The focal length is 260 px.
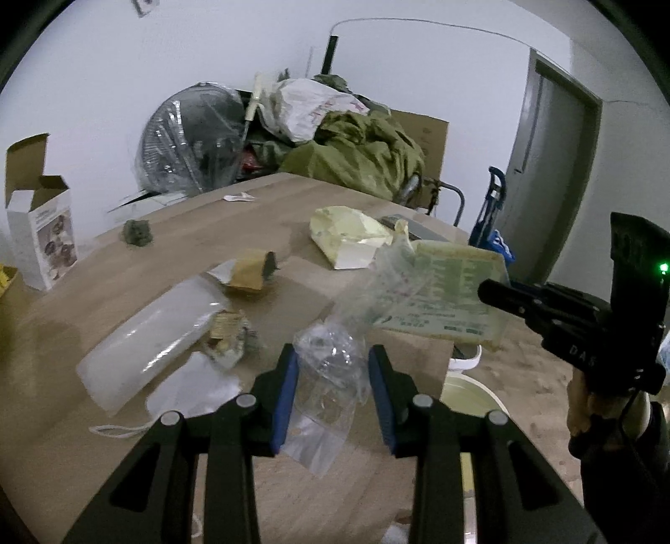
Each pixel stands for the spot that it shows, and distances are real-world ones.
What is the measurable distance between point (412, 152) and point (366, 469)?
3.239 feet

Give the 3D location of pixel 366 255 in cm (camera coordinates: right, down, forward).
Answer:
(4.8, -4.0, 35.1)

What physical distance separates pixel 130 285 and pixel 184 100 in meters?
0.63

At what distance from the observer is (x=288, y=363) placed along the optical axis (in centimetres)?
10.2

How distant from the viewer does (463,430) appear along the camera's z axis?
0.07 m

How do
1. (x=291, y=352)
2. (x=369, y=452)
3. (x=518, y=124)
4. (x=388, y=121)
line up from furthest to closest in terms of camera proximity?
1. (x=518, y=124)
2. (x=388, y=121)
3. (x=369, y=452)
4. (x=291, y=352)

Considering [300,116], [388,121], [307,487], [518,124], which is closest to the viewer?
[307,487]

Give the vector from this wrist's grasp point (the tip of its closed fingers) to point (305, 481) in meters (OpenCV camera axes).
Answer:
(-0.018, 0.099, 0.005)

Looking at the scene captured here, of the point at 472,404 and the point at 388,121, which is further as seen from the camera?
the point at 388,121

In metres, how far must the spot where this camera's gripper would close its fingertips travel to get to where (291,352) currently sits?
0.03

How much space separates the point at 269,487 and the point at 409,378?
126mm

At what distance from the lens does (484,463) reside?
5.2cm

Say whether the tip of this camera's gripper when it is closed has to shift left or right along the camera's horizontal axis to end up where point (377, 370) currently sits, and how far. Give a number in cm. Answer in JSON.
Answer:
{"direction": "right", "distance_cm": 2.0}

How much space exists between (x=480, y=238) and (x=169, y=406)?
1.36 m

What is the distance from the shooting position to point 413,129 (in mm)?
1579

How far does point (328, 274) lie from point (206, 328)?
17.7cm

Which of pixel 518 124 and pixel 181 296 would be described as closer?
pixel 181 296

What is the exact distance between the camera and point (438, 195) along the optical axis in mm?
1293

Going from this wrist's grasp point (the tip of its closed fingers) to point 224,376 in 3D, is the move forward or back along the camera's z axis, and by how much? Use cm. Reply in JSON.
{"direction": "forward", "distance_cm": 5.4}

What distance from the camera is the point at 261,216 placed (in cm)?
46.8

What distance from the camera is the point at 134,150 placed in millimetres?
507

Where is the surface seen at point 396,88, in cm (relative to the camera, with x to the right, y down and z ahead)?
(49.1, -147.8, 146.3)

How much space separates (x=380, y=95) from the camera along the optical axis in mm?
1537

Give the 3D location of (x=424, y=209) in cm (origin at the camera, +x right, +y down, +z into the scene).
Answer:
(54.3, -44.1, 138.0)

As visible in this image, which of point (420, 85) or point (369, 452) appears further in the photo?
point (420, 85)

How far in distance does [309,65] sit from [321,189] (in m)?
1.51

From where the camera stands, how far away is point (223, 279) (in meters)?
0.26
